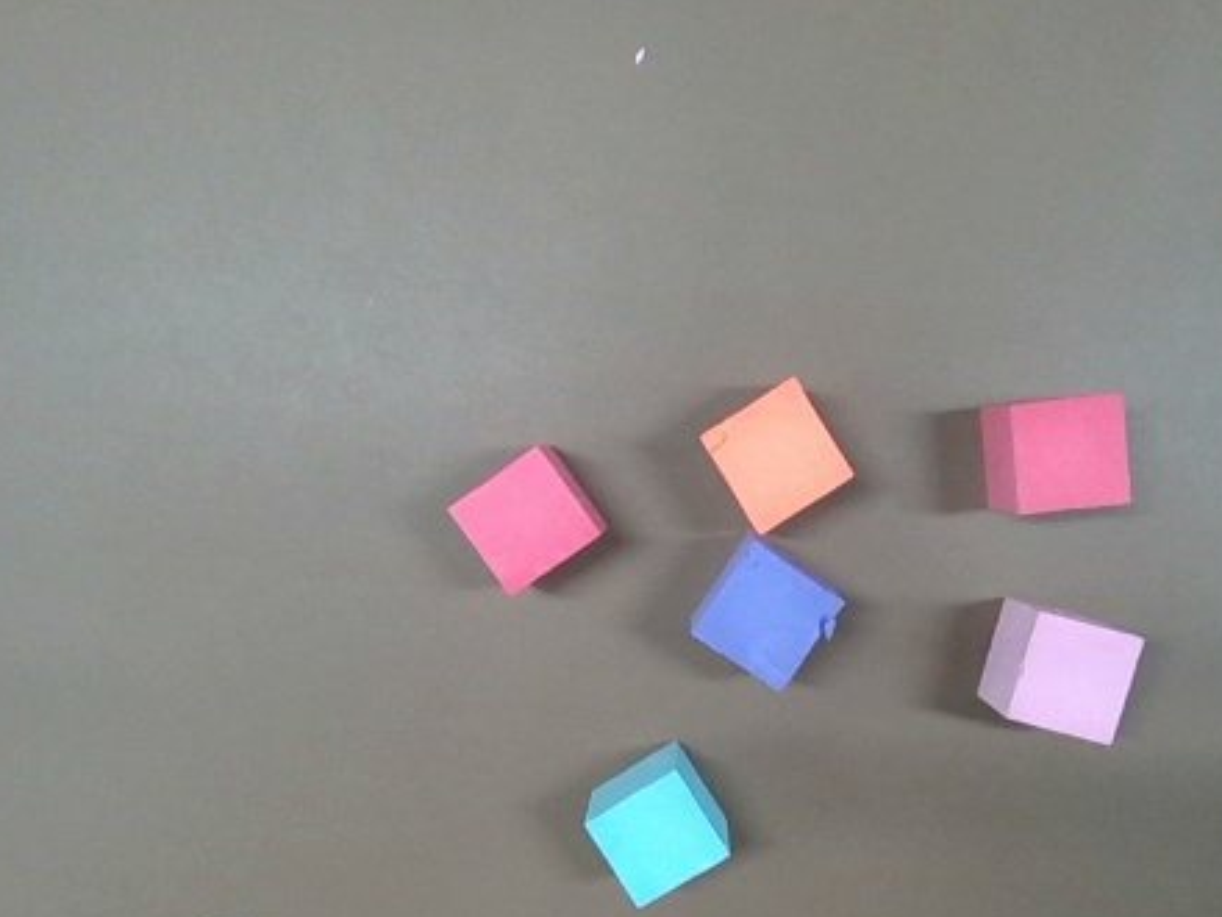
How wide should I open the fingers to get around the orange block at (776, 451), in centimeters?
Answer: 5.9
How long would a straight line from the cyan block at (656, 823) to the orange block at (776, 451) be, in centimeters?
Answer: 21.5
The pink block at (529, 518) — how wide is it in reality, in centimeters?
Answer: 6.6
Quick one: depth of the orange block at (776, 451), in centimeters?
Answer: 57.2
